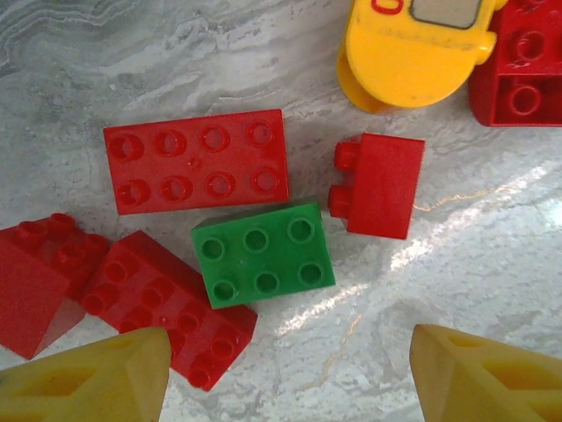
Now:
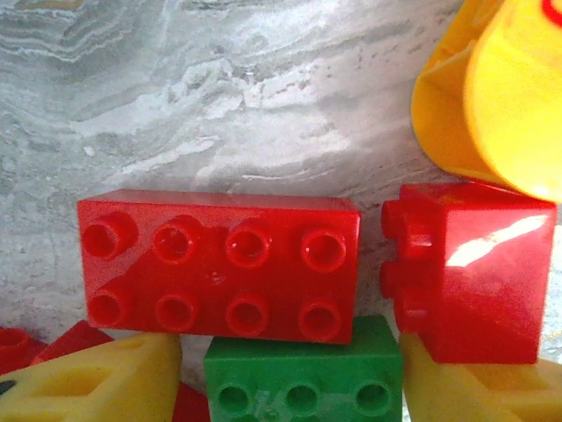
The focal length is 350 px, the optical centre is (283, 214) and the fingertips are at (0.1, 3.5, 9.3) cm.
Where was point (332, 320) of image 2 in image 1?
[272, 182]
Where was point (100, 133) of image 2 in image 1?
[121, 73]
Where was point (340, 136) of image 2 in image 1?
[282, 66]
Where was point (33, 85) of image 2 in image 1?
[74, 42]
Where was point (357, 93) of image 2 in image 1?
[292, 36]
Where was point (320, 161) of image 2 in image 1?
[270, 84]
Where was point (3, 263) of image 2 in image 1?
[53, 173]
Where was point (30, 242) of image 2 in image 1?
[72, 156]
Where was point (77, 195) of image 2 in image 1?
[105, 119]
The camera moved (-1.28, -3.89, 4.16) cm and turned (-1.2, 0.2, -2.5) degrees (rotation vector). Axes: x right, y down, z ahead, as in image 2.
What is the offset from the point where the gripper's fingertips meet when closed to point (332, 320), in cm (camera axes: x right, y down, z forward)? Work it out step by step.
In image 1: (272, 182)
Lens distortion: small
With the camera's turn undone = (272, 182) rotated by (1.2, -0.2, 2.5) degrees = (272, 174)
Disparity in y = 174 - 320 = -146 px
Pixels from centre = 174 - 214 = -40 px
Depth = (focal length · move down - pixels from centre · move ahead) / disparity = (350 · (-3.89) - (-40) · 4.16) / (-146) = (-1361.5 - (-166.4)) / (-146) = -1195.1 / (-146) = 8.2 cm
Right of the camera = (x - centre x) · depth / focal length = (332 - 283) · 8.2 / 350 = 1.1 cm
Down from the camera = (y - centre y) · depth / focal length = (320 - 214) · 8.2 / 350 = 2.5 cm
From the fingertips = (right, down, depth) - fingertips = (1.1, 2.5, 8.2) - (0.1, 3.5, 9.3) = (1.0, -1.0, -1.1) cm
Between the fingers? maybe
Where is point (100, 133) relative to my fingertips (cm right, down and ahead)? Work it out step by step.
In image 1: (121, 73)
Lens distortion: small
With the camera's turn undone = (121, 73) rotated by (1.2, -0.2, 2.5) degrees = (125, 57)
Disparity in y = 57 - 133 = -76 px
Pixels from centre = 57 - 214 = -157 px
Depth = (focal length · move down - pixels from centre · move ahead) / disparity = (350 · (-3.89) - (-157) · 4.16) / (-76) = (-1361.5 - (-653.12)) / (-76) = -708.38 / (-76) = 9.3 cm
Right of the camera = (x - centre x) · depth / focal length = (100 - 283) · 9.3 / 350 = -4.9 cm
Down from the camera = (y - centre y) · depth / focal length = (133 - 214) · 9.3 / 350 = -2.2 cm
From the fingertips = (right, down, depth) - fingertips = (-4.9, -2.2, 9.3) - (0.1, 3.5, 9.3) = (-5.0, -5.7, 0.0) cm
Between the fingers? no
